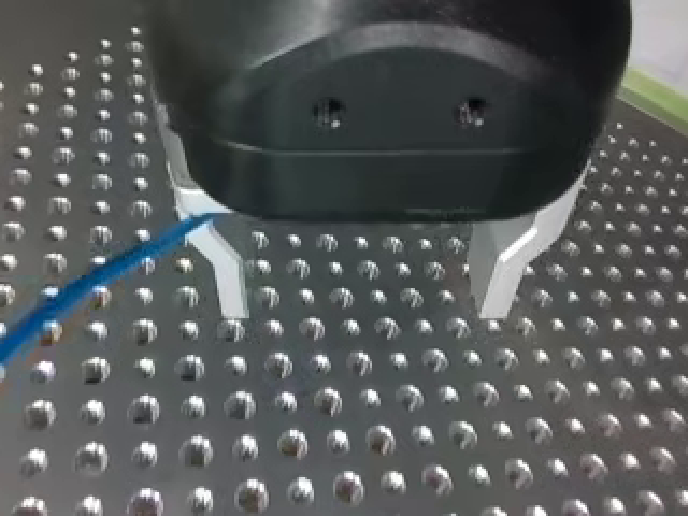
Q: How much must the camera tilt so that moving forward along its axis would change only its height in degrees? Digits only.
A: 47
